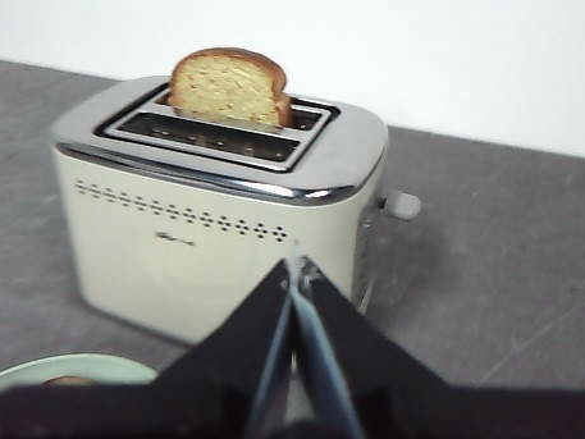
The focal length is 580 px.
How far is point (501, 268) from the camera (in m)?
0.576
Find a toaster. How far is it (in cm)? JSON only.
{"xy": [210, 216], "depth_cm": 38.8}
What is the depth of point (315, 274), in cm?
12.0
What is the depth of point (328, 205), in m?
0.369
